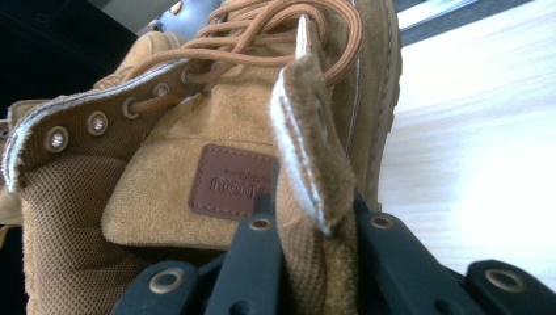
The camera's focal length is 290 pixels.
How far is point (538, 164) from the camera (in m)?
0.272
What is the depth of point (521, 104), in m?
0.291
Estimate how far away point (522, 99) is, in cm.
29.2
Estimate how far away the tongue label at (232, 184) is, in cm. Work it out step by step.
True size ≈ 2.9 cm
Edge pixels: (226, 218), (239, 148)
Apparent size = √((239 − 226)² + (218 − 148)²) = 71 px
Distance = focal length × true size / apparent size = 290 × 2.9 / 71 = 11.8 cm
